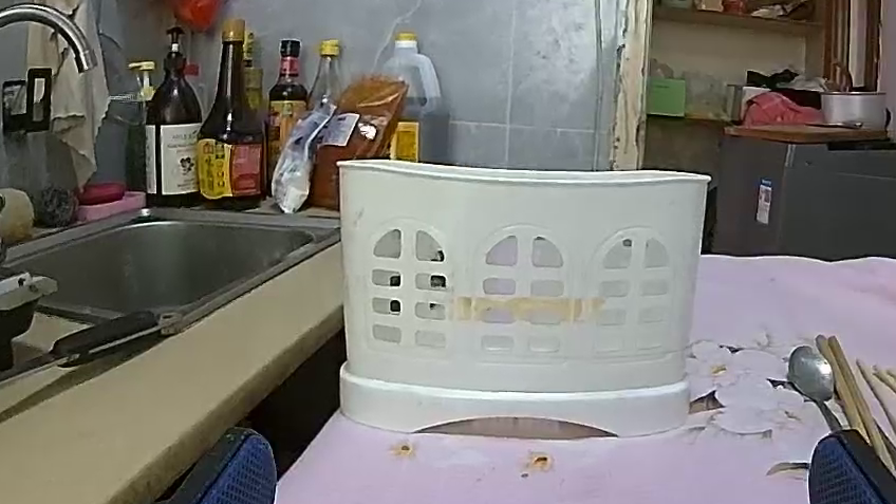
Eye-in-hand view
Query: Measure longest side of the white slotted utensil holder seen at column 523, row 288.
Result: 18 cm
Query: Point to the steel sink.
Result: column 164, row 267
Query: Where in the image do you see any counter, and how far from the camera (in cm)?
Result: column 37, row 468, 22 cm
